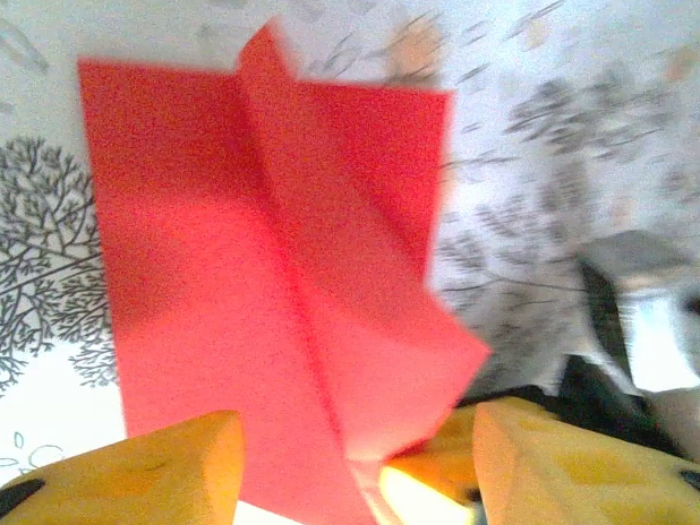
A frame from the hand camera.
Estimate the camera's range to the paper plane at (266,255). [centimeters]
about 12.1 cm
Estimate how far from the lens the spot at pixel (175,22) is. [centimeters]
about 9.5 cm
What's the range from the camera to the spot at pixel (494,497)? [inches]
about 3.2 in
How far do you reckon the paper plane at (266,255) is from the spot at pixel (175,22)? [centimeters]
about 5.8 cm
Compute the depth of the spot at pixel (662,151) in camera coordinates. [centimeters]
about 20.1 cm
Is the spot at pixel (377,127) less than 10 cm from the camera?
no
